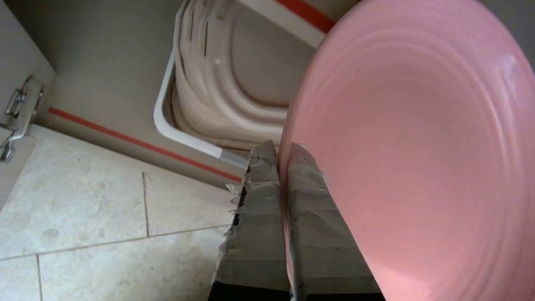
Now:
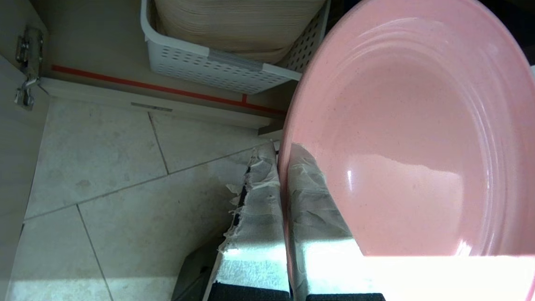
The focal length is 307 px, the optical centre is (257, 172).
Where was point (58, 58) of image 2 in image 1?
[57, 101]
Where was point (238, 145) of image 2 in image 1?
[229, 217]
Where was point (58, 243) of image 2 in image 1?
[3, 296]
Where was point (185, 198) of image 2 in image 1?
[160, 265]
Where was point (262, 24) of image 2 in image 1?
hidden
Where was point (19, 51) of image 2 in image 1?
[10, 105]
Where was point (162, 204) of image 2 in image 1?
[133, 269]
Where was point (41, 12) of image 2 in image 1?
[52, 51]
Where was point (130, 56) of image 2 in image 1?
[137, 113]
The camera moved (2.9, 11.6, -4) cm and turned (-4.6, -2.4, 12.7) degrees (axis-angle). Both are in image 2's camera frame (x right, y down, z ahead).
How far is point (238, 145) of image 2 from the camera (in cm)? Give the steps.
Match in image 1: (229, 217)
Lens distortion: small
Without the rotation = (229, 217) rotated by (4.6, 2.4, -12.7) degrees = (250, 196)
Shift in y = 196 − 145 = 51 px
Pixels from centre = 196 − 172 = 24 px
Depth = (focal length × move down − pixels from centre × move ahead) ÷ shift = (307 × 11.6 − 24 × (-4)) ÷ 51 = (3561.2 − (-96)) ÷ 51 = 3657.2 ÷ 51 = 71.7 cm
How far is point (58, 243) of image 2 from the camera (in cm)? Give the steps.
Match in image 1: (3, 296)
Lens distortion: too large to triangulate
Estimated depth ≈ 57.7 cm
